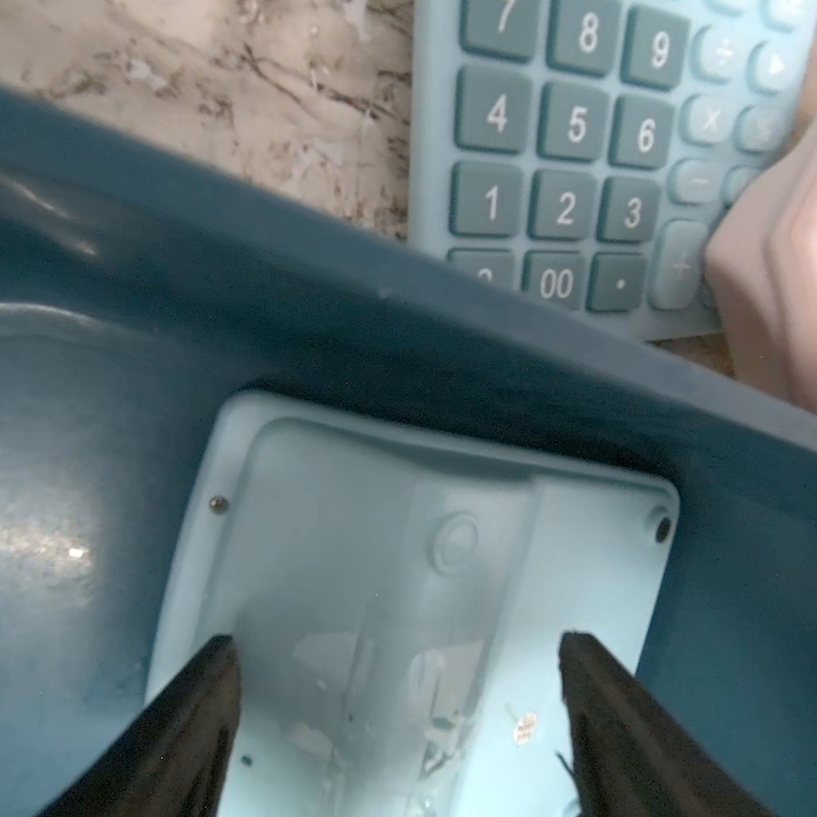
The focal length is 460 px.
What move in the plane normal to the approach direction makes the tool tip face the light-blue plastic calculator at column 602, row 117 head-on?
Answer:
Right 4.9 centimeters, up 9.6 centimeters
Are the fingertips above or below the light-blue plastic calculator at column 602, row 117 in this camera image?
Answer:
Below
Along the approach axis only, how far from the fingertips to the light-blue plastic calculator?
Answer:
6.3 centimeters
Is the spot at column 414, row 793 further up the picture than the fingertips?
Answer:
No
